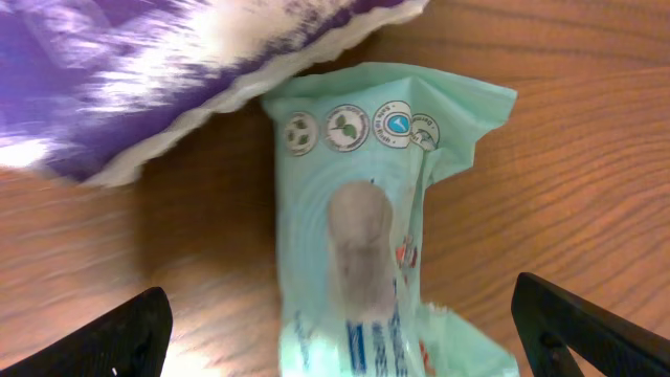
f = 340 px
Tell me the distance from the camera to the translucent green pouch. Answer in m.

0.112

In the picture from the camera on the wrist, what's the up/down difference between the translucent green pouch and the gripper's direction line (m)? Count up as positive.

0.043

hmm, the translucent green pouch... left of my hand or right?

right

